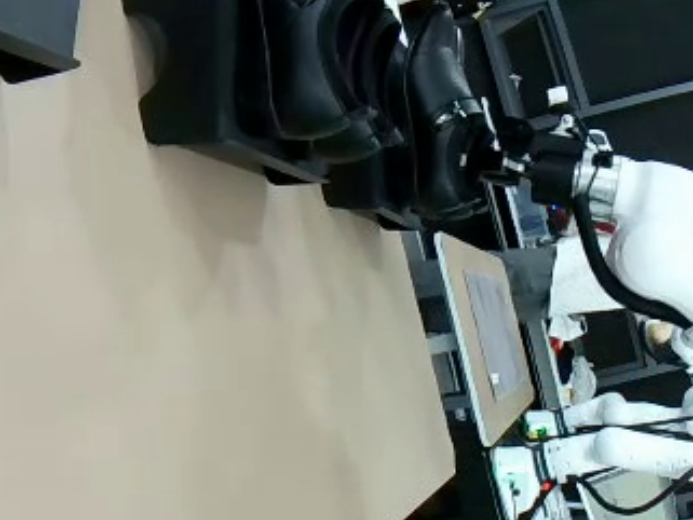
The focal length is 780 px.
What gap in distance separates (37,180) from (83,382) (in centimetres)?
12.6

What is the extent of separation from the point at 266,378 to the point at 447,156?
0.410 meters

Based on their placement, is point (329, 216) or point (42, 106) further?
point (329, 216)

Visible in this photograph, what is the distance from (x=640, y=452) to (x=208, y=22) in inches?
67.89

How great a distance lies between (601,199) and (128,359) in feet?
2.093

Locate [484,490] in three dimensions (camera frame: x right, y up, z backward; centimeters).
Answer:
(36.2, -61.0, -198.5)

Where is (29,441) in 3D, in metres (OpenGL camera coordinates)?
(-0.171, -0.091, -0.387)

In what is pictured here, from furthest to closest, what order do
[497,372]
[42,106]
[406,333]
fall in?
[497,372] > [406,333] > [42,106]

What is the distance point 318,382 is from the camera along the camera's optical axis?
0.786 meters

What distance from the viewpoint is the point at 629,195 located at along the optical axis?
0.902 metres

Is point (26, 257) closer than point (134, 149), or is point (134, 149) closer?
point (26, 257)

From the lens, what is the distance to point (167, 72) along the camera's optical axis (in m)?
0.593

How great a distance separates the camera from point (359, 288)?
3.247ft

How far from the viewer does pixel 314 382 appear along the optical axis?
771 mm

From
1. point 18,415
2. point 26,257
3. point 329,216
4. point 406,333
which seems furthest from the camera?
point 406,333

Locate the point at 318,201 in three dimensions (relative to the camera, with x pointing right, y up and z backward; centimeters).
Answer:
(-3.4, 7.0, -92.8)

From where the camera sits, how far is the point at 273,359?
697 mm

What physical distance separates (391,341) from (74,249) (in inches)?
25.34

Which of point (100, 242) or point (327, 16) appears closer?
point (100, 242)

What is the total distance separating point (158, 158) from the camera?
23.75 inches

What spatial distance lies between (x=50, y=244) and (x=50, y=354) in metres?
0.069

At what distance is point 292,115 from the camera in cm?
60.8

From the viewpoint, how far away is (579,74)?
16.635 ft
